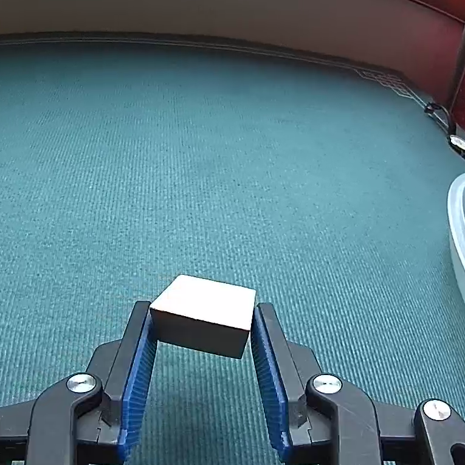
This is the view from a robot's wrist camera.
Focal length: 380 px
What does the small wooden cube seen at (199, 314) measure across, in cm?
3.1 cm
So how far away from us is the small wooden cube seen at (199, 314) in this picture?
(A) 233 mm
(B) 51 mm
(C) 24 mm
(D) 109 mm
(D)
